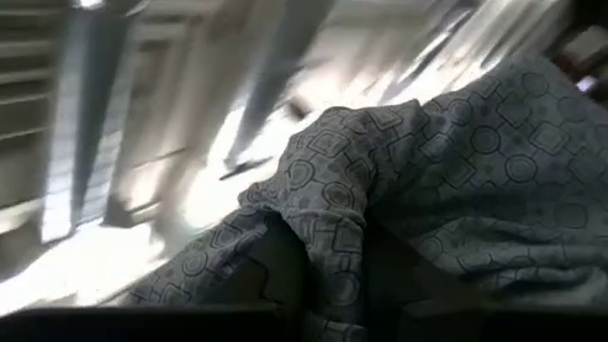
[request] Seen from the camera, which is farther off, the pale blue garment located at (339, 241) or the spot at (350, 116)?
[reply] spot at (350, 116)
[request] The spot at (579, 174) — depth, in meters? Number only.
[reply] 0.128
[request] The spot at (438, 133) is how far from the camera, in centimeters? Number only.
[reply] 11.9
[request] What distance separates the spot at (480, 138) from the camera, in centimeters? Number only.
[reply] 12.6
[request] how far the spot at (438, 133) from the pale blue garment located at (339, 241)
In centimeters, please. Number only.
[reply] 5.9
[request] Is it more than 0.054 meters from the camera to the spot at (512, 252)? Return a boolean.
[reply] true
